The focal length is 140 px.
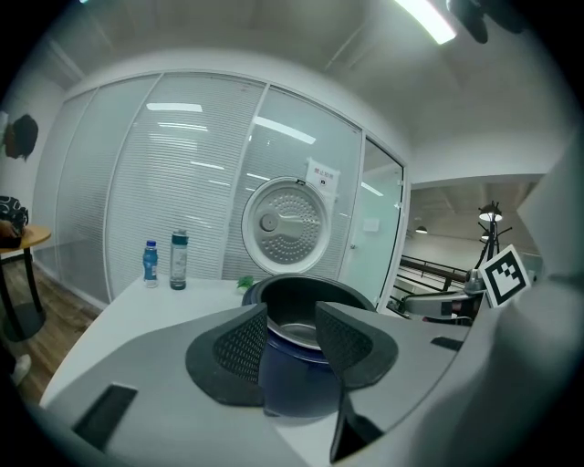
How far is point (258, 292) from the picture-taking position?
252 mm

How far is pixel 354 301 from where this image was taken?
0.280m

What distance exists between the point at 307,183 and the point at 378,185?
5.356 feet

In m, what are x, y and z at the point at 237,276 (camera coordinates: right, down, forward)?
(-0.411, 0.320, 1.008)

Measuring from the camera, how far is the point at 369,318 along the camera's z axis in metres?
0.070

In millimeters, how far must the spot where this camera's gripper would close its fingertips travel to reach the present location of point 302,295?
259

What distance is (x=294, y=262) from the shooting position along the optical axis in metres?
0.388

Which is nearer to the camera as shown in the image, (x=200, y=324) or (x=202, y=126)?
(x=200, y=324)

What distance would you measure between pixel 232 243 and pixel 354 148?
1494mm

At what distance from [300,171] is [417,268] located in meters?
1.965

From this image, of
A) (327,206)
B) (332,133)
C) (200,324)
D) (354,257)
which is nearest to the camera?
(200,324)

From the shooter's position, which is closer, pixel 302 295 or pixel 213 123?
pixel 302 295

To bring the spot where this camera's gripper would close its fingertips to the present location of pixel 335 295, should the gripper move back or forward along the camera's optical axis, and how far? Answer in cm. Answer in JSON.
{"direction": "forward", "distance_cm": 21.5}

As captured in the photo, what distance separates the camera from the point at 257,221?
12.86 inches

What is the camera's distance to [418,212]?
351.0 centimetres

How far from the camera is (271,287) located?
0.993 feet

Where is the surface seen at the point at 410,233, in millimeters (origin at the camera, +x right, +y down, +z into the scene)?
(3950, -86, 3739)

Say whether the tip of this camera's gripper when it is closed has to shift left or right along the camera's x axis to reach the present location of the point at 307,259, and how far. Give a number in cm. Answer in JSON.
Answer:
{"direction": "right", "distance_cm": 4.3}

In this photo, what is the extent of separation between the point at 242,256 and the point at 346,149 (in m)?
1.402

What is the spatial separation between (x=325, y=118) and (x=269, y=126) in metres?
0.598

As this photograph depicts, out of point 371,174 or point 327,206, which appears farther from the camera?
point 371,174

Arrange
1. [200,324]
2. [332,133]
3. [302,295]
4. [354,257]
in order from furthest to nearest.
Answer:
[354,257] → [332,133] → [302,295] → [200,324]

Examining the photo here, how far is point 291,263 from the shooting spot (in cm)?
38.3

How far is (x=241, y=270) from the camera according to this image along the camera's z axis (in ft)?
3.323

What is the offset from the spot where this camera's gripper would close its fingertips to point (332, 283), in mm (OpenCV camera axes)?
(99, 69, 226)

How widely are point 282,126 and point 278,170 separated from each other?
410mm

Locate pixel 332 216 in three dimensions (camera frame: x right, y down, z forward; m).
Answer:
(0.385, -0.175, 1.234)
